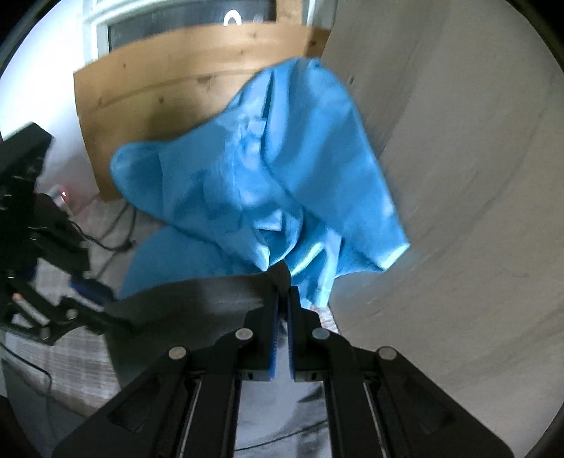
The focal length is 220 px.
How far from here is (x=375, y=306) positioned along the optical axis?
6.57 inches

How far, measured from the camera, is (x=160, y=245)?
233 millimetres

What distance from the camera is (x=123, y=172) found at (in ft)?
0.82

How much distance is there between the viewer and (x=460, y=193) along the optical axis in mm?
94

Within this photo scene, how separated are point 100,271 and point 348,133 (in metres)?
0.35

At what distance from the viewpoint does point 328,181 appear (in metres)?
0.18

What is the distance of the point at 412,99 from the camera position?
112mm

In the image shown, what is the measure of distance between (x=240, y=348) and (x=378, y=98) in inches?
7.69

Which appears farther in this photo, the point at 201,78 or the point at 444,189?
the point at 201,78

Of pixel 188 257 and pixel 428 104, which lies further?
pixel 188 257

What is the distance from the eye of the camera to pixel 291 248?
0.675 ft

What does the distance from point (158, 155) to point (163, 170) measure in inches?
1.39

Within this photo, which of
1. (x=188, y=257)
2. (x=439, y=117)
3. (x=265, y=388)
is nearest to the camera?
(x=439, y=117)

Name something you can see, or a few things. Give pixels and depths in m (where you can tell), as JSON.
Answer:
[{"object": "grey shirt", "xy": [197, 299], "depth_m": 0.138}, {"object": "beige curved wall", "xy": [475, 175]}, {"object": "wooden board", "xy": [169, 92], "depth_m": 0.226}]

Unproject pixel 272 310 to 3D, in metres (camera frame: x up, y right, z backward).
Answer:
(-0.035, -0.004, -0.097)

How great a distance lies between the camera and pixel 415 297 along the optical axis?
0.13 m

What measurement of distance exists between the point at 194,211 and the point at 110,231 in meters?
0.18

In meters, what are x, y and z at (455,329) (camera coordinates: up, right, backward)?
(-0.059, 0.108, -0.093)
